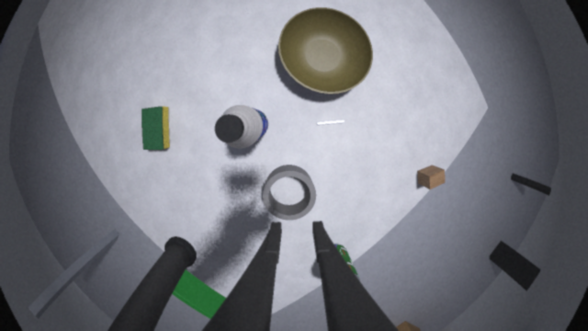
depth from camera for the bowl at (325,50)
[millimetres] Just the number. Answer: 335
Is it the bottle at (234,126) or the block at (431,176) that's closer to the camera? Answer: bottle
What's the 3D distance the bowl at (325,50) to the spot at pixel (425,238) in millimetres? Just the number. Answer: 1762
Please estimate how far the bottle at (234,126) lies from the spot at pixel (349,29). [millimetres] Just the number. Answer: 296
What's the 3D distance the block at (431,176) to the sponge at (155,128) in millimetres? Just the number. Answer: 589
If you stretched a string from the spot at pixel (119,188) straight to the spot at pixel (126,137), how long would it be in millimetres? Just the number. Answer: 146
